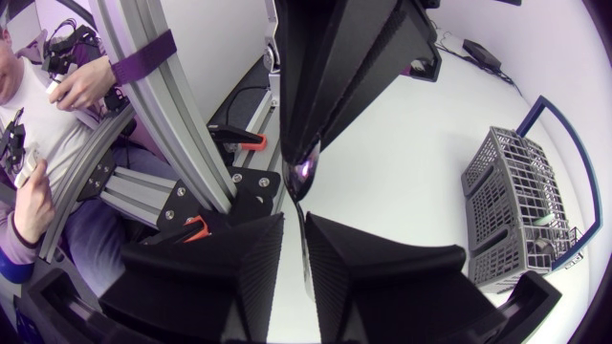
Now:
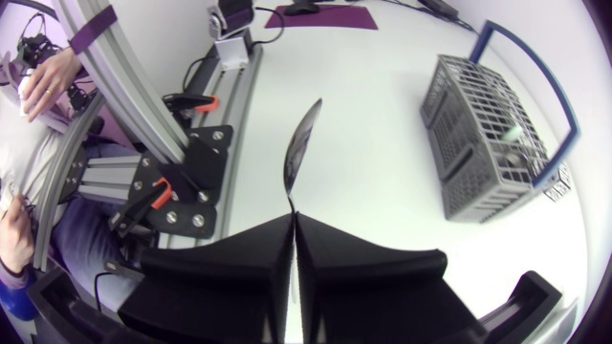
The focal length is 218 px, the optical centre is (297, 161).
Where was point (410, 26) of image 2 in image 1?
[456, 78]
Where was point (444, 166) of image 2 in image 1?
[476, 239]
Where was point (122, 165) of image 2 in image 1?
[153, 186]
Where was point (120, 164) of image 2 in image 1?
[151, 184]
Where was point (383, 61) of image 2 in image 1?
[431, 118]
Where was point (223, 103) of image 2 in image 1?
[271, 145]
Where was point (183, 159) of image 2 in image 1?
[228, 209]
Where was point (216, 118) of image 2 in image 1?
[263, 161]
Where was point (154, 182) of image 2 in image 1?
[189, 218]
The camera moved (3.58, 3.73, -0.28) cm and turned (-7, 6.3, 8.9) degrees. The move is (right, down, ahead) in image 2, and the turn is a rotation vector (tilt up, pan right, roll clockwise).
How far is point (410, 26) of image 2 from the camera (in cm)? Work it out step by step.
Same point in image 1: (456, 78)
Lens distortion: too large to triangulate
Depth by eye: about 56.6 cm
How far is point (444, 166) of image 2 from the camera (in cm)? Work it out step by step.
Same point in image 1: (476, 239)
Lens distortion: too large to triangulate
Depth by eye: about 26.1 cm
